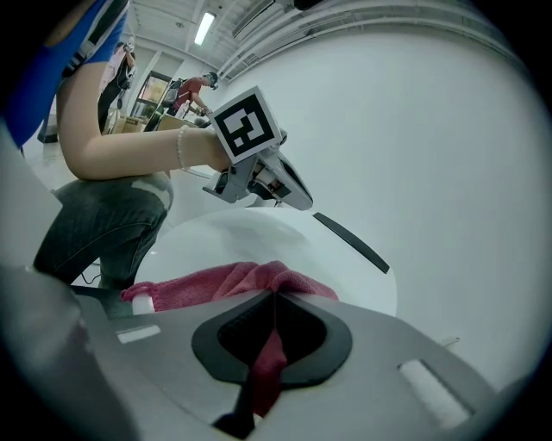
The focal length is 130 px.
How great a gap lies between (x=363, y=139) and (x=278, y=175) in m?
0.714

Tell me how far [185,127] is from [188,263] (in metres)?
0.177

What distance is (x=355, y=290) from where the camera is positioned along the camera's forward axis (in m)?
0.194

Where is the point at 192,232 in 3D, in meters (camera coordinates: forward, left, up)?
(0.162, 0.115, -0.014)

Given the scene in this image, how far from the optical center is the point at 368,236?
0.514m

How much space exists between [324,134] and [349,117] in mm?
192

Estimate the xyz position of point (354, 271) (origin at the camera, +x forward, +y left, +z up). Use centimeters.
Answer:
(24.4, -16.7, -10.7)

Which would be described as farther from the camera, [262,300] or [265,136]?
[265,136]

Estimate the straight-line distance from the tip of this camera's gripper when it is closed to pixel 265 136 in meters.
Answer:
0.145

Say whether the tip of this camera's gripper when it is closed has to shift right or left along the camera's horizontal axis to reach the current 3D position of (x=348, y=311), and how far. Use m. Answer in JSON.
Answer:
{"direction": "right", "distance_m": 0.050}

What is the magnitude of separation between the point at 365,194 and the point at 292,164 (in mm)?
514

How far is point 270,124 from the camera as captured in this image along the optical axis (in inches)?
4.58

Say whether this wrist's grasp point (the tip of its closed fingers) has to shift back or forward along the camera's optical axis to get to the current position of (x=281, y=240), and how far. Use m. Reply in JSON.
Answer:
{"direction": "forward", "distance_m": 0.136}

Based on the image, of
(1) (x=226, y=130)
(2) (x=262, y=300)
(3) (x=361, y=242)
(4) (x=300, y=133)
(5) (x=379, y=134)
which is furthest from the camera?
(4) (x=300, y=133)

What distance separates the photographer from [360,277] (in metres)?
0.234

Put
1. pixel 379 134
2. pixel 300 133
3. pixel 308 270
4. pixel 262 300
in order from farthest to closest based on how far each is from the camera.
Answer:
pixel 300 133 > pixel 379 134 > pixel 308 270 > pixel 262 300

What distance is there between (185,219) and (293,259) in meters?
0.783

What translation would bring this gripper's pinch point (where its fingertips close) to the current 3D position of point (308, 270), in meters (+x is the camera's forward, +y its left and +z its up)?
(0.093, -0.059, -0.025)

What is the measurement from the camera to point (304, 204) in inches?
8.45

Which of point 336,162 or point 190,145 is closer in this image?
point 190,145

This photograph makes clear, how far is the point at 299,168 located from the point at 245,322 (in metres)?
0.870

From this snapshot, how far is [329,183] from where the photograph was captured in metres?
0.669

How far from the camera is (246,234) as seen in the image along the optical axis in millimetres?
214

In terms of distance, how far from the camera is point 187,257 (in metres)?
0.129

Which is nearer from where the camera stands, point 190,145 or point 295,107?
point 190,145

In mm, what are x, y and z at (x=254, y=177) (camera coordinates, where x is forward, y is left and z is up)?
(177, 31, 62)

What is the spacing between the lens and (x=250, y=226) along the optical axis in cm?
23.8
